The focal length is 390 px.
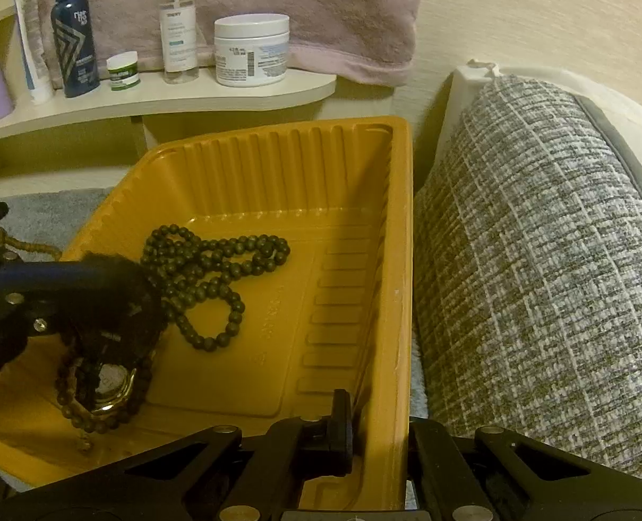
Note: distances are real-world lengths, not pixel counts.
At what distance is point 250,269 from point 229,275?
0.048 feet

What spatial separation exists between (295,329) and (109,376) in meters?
0.111

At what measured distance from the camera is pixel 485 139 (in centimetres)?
22.0

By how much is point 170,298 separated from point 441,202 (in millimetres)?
187

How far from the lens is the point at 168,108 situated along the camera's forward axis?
0.970 ft

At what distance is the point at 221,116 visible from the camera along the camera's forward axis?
37.1cm

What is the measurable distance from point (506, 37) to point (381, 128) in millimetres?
215

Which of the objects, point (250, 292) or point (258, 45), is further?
point (258, 45)

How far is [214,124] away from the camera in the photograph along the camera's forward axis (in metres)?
0.379

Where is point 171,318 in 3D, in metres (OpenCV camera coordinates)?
(-0.093, 0.034, 0.231)

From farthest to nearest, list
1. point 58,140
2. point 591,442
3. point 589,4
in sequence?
point 58,140 > point 589,4 > point 591,442

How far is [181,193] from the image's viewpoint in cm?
30.8

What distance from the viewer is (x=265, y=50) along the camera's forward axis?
0.926 ft

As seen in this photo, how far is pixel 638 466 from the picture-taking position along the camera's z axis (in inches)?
3.84

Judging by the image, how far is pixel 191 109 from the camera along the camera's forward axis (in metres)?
0.297

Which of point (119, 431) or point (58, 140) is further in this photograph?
point (58, 140)

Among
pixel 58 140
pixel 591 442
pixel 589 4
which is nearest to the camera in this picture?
pixel 591 442

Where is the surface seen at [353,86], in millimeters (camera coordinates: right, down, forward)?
(29, -171, 361)

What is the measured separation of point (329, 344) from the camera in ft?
0.683

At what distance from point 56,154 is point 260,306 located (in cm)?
40.1

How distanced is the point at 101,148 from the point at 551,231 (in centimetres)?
46.9

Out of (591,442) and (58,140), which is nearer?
(591,442)

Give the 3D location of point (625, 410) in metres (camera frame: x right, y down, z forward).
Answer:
(0.118, 0.055, 0.112)
